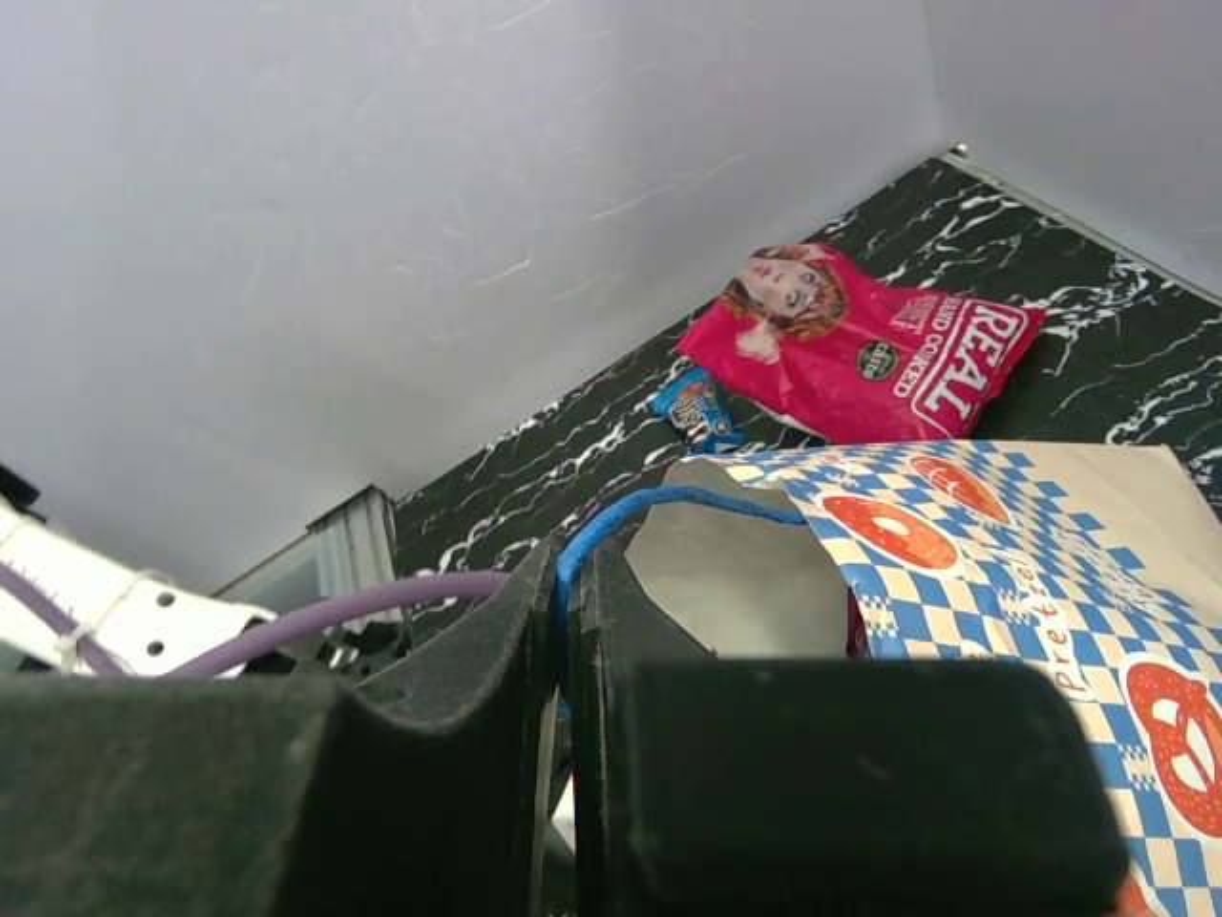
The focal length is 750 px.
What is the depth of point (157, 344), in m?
0.673
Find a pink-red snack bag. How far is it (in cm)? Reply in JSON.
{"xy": [867, 362], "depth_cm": 57.4}
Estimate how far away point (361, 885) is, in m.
0.044
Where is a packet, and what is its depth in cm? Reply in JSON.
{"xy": [690, 402], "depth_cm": 69.1}
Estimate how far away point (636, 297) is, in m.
0.809
